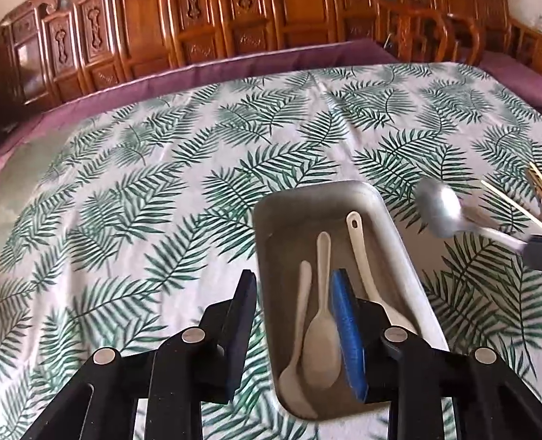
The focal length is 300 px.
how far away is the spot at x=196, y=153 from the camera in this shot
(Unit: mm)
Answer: 454
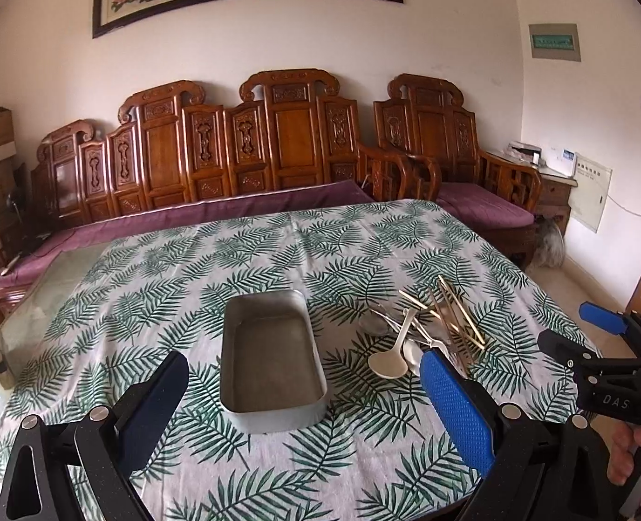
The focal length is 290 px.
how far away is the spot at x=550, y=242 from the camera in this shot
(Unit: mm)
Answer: 1410
